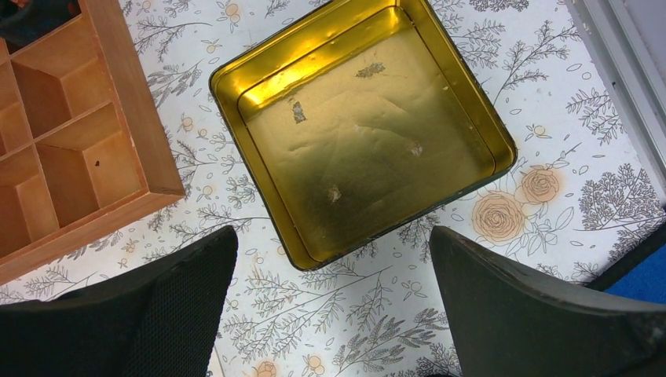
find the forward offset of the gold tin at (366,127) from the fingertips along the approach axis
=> Estimated 143 mm.
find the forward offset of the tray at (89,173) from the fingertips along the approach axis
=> Estimated 142 mm.
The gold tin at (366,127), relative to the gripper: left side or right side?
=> Going by the photo, right.
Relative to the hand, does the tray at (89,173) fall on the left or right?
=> That's left.
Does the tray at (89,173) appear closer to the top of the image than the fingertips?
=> Yes.
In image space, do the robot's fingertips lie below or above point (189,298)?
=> The robot's fingertips appear above point (189,298) in the photo.
